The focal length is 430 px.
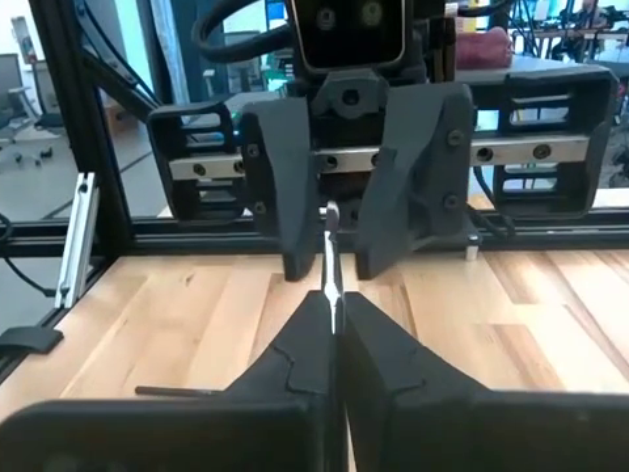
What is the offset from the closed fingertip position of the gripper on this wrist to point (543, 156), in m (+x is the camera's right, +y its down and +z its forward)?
(0.083, -0.050, 0.059)

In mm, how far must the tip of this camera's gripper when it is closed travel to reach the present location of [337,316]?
19

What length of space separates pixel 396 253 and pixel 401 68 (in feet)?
0.305

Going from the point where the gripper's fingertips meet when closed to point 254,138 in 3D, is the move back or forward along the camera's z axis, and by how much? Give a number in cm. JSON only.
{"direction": "forward", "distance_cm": 5.6}

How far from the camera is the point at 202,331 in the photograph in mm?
373

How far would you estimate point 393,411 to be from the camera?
0.063 meters

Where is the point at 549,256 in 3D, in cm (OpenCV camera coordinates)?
(25.0, 2.2, 46.7)

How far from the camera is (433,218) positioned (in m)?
0.166

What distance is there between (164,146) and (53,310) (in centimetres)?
30.8

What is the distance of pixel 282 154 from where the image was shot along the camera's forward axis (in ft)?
0.490

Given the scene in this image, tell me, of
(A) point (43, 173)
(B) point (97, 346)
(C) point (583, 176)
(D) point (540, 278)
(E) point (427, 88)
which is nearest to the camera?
(E) point (427, 88)

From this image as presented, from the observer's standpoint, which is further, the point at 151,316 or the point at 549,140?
the point at 151,316

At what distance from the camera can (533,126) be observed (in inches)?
6.81

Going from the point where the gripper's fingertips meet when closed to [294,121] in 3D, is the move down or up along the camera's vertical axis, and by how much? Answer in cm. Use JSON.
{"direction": "up", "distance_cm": 6.2}

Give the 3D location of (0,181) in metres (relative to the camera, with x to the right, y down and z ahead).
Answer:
(-2.738, -0.475, 3.544)

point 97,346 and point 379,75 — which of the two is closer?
point 379,75

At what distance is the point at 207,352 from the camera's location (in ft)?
1.140

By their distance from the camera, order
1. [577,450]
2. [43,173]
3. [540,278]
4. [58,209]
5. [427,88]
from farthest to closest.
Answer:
1. [43,173]
2. [58,209]
3. [540,278]
4. [427,88]
5. [577,450]

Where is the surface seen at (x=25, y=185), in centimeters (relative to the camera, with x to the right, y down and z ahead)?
(-243.2, -42.5, 343.4)

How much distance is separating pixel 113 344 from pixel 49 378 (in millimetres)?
54

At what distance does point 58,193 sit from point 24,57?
1.815 metres

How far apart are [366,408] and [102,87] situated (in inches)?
17.96

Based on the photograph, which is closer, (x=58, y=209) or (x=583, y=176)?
(x=583, y=176)

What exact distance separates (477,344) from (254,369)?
320 millimetres

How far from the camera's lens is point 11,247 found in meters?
0.514

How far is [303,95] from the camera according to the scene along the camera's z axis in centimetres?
18.4

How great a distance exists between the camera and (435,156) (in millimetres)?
157
